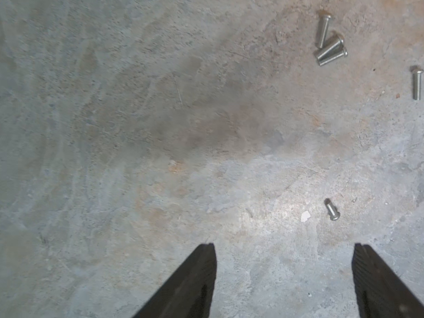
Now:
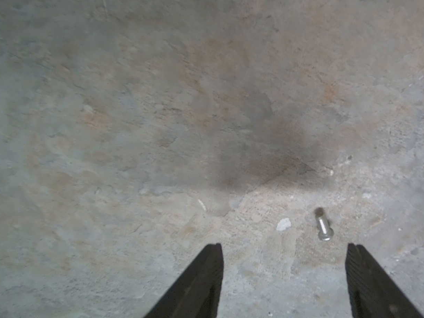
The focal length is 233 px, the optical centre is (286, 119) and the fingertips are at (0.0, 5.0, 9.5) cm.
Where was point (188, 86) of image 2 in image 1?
[231, 135]
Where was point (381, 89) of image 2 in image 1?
[346, 112]
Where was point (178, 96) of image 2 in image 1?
[226, 142]
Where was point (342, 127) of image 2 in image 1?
[328, 140]
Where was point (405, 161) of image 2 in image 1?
[375, 154]
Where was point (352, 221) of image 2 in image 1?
[351, 204]
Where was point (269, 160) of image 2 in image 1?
[287, 172]
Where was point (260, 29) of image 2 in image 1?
[268, 94]
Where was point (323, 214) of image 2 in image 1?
[330, 202]
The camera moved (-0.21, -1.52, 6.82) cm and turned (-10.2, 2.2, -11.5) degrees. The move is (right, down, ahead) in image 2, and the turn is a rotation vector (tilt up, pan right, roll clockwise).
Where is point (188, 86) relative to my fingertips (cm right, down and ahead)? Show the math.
Same point in image 1: (231, 135)
Lens distortion: small
With the camera's turn undone = (231, 135) rotated by (10.2, -2.2, 11.5) degrees = (223, 81)
Parallax in x = 223 − 188 = 35 px
Pixels from centre = 223 − 286 = -63 px
Depth = (focal length × move right − pixels from centre × move ahead) / parallax = (233 × (-0.21) − (-63) × 6.82) / 35 = (-48.93 − (-429.66)) / 35 = 380.73 / 35 = 10.9 cm
Right of the camera = (x − centre x) × depth / focal length = (188 − 286) × 10.9 / 233 = -4.6 cm
Down from the camera = (y − centre y) × depth / focal length = (86 − 119) × 10.9 / 233 = -1.5 cm
From the fingertips = (right, down, depth) − fingertips = (-4.6, -1.5, 10.9) − (0.0, 5.0, 9.5) = (-4.6, -6.5, 1.4) cm
Between the fingers? no
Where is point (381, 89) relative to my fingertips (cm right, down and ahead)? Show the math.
Same point in image 1: (346, 112)
Lens distortion: small
With the camera's turn undone = (346, 112) rotated by (10.2, -2.2, 11.5) degrees = (342, 82)
Parallax in x = 342 − 381 = -39 px
Pixels from centre = 342 − 286 = 56 px
Depth = (focal length × move right − pixels from centre × move ahead) / parallax = (233 × (-0.21) − 56 × 6.82) / (-39) = (-48.93 − 381.92) / (-39) = -430.85 / (-39) = 11.0 cm
Right of the camera = (x − centre x) × depth / focal length = (381 − 286) × 11.0 / 233 = 4.5 cm
Down from the camera = (y − centre y) × depth / focal length = (89 − 119) × 11.0 / 233 = -1.4 cm
From the fingertips = (right, down, depth) − fingertips = (4.5, -1.4, 11.0) − (0.0, 5.0, 9.5) = (4.5, -6.4, 1.5) cm
Between the fingers? no
